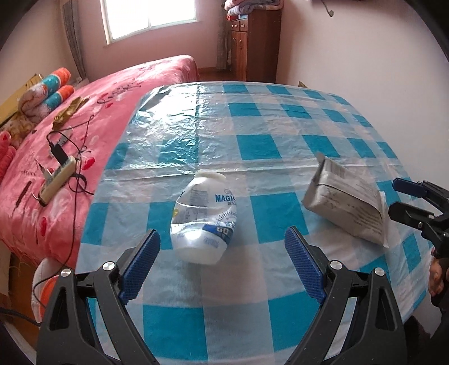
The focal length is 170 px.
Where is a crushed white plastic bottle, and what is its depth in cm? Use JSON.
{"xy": [203, 220], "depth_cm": 15.1}
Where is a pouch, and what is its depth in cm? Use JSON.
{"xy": [347, 202], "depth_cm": 15.6}
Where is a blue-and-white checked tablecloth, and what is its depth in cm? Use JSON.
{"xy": [252, 126], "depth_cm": 27.0}
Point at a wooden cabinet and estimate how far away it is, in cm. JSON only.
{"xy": [255, 42], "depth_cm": 112.4}
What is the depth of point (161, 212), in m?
0.176
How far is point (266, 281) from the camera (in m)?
0.133
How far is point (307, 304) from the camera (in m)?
0.115
